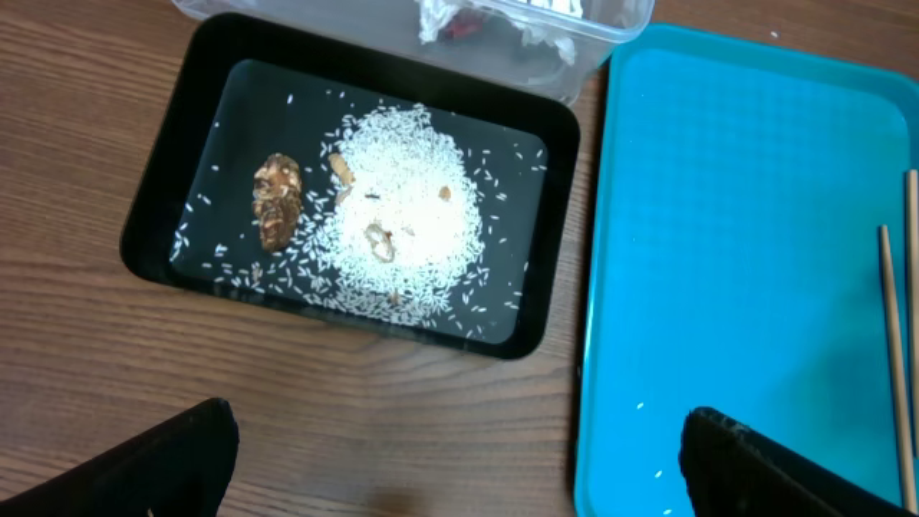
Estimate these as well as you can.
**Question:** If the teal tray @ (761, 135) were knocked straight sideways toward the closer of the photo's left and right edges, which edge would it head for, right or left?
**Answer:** Right.

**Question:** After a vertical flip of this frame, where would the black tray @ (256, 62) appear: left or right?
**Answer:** Left.

